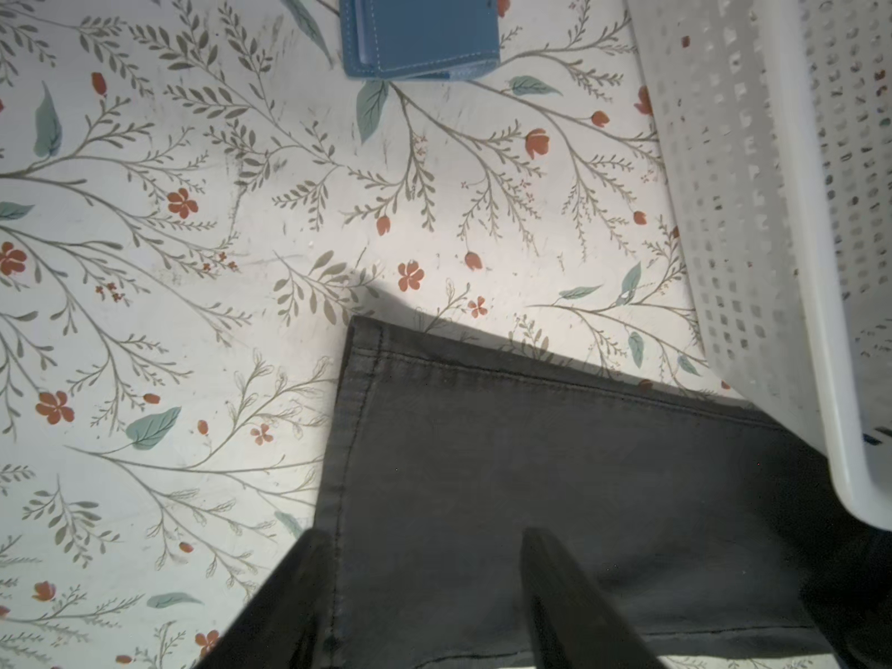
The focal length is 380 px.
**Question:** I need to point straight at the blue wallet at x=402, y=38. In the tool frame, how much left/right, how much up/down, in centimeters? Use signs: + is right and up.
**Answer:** -1.0, 12.7

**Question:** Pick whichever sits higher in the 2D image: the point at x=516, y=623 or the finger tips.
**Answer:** the finger tips

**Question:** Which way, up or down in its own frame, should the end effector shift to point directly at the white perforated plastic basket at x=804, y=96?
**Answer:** up

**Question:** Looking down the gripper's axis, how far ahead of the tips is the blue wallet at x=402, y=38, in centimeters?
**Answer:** 16.9

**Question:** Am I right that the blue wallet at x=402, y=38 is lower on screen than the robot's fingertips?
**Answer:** no

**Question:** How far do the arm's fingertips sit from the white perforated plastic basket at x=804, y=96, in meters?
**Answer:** 0.180

